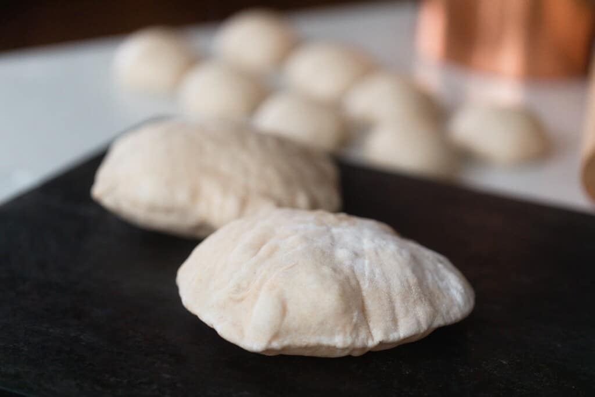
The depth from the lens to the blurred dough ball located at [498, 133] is 79 centimeters.
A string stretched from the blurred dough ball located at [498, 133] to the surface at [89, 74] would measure 36 centimeters.
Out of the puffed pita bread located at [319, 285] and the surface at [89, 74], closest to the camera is the puffed pita bread located at [319, 285].
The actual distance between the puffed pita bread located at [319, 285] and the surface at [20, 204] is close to 21 centimeters.
